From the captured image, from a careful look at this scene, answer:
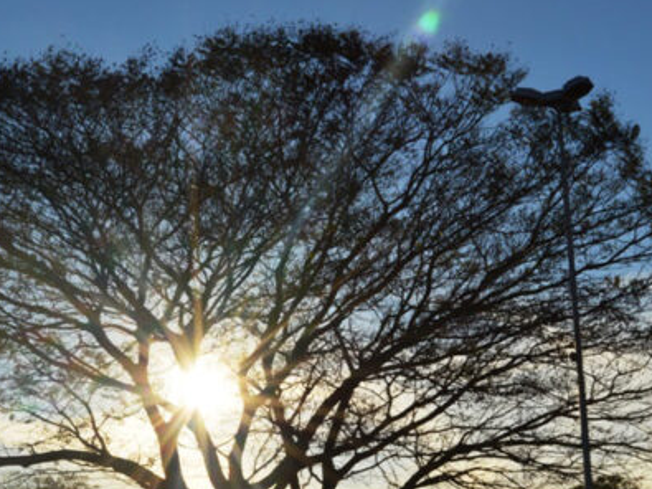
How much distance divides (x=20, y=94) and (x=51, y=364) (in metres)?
4.38

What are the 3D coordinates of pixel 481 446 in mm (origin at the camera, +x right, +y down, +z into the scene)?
(2581, 3359, 15369)

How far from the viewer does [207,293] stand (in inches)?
569

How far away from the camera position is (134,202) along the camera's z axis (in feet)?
45.3

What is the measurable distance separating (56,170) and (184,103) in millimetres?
2154

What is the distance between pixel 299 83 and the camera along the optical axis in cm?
1368

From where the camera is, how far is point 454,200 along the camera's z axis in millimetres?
14287

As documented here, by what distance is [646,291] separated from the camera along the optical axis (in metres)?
14.6

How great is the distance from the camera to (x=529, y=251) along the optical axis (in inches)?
573

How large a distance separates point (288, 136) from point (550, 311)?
197 inches

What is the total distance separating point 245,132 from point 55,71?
3158 mm

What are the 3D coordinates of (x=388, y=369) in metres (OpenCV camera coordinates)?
(0.98, 1.95, 14.47)

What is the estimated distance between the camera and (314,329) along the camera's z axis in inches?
579

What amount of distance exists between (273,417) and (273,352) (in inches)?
40.4

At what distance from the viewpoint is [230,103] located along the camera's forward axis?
13.6 m

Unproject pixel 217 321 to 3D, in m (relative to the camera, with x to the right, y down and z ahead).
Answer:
(-1.73, 1.21, 14.55)

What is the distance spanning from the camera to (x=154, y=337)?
1504 cm

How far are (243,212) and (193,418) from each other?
387 cm
